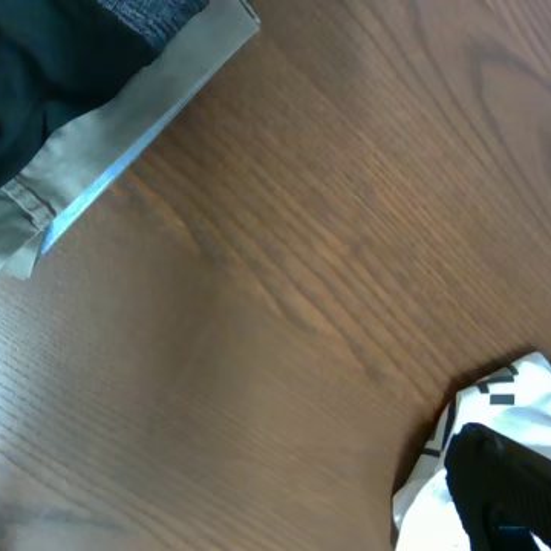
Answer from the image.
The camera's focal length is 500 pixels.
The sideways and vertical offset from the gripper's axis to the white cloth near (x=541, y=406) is 27.0 cm to the right and 20.5 cm down.
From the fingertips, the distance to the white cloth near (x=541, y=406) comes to 42.2 cm.
